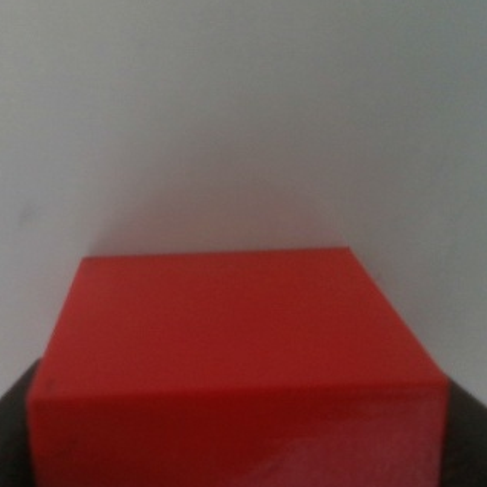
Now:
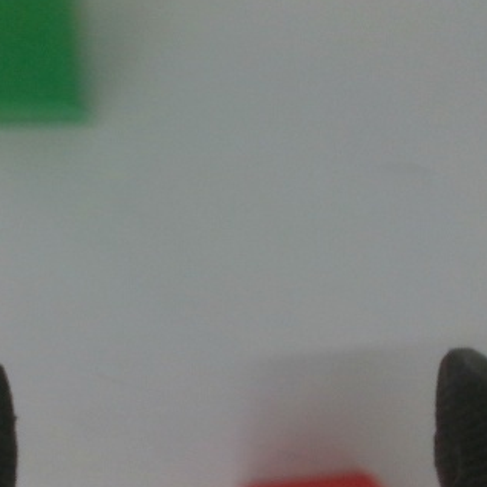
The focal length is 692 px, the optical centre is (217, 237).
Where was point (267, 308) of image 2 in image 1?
out of view
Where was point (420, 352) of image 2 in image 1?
out of view
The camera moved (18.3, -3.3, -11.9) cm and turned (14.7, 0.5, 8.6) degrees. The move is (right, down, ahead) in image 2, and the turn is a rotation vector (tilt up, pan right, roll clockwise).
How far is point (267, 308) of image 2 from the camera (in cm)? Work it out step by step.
In image 1: out of view, so can't triangulate
Estimated depth: about 26.5 cm
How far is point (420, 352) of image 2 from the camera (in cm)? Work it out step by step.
In image 1: out of view, so can't triangulate
Estimated depth: about 27.0 cm
